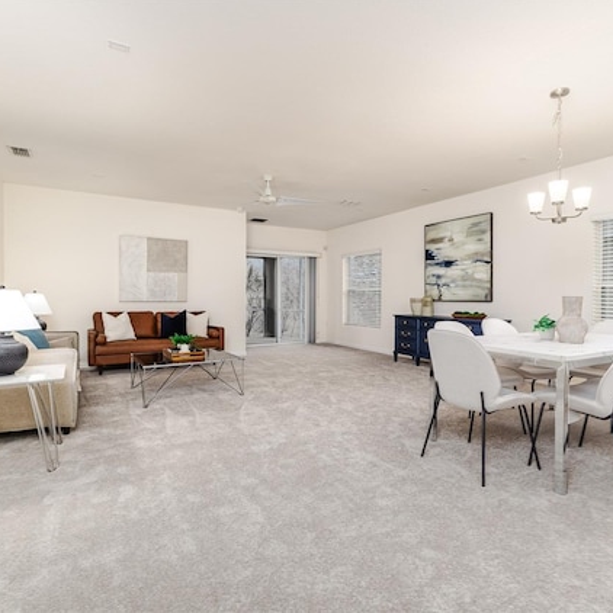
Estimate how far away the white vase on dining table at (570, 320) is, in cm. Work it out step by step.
Endpoints: (571, 296), (571, 343)
True size ≈ 32.5 cm
Size in the image = 343 - 296 = 47 px
Focal length ≈ 430 px
Distance from the camera = focal length * true size / size in the image = 430 * 32.5 / 47 = 297.3 cm
